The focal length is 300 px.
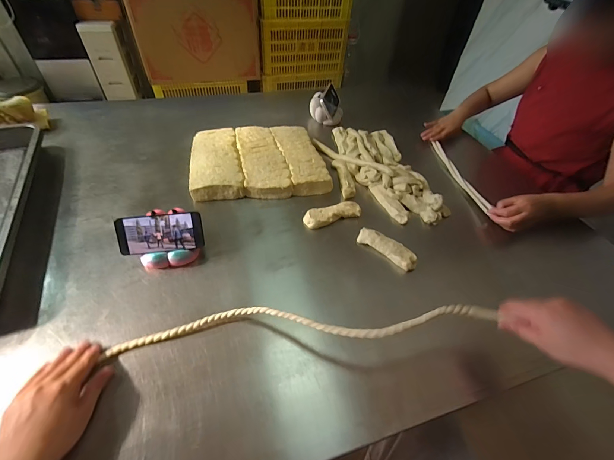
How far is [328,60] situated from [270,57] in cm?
40.7

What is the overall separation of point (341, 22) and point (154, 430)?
7.386ft

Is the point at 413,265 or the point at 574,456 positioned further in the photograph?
the point at 574,456

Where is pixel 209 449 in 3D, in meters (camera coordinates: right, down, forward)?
(-0.134, 0.300, 0.406)

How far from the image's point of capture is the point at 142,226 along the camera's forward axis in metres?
0.586

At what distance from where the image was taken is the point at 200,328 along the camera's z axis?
522mm

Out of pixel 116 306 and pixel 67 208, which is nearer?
pixel 116 306

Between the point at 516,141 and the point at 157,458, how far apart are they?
1.226 metres

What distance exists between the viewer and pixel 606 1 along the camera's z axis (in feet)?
2.454

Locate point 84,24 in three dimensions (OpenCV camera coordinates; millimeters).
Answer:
(-1352, -1253, 1802)

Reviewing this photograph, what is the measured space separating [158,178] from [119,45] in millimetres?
1722

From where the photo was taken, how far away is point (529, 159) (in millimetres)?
934

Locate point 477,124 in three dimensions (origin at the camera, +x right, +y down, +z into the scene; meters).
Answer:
(0.984, -0.612, 1.710)

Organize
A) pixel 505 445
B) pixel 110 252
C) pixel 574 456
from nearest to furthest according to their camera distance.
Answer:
1. pixel 110 252
2. pixel 574 456
3. pixel 505 445

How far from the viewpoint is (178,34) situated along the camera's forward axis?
69.02 inches

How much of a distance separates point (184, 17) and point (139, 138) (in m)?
1.244

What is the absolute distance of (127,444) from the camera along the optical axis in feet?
1.322

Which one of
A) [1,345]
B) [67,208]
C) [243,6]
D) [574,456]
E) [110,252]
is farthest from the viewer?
[243,6]

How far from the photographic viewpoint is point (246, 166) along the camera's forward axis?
78.6cm

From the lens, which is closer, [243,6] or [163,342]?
[163,342]

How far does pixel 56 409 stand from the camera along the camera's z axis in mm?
381

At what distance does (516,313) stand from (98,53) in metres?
2.550

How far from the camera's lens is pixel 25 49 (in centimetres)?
191.1
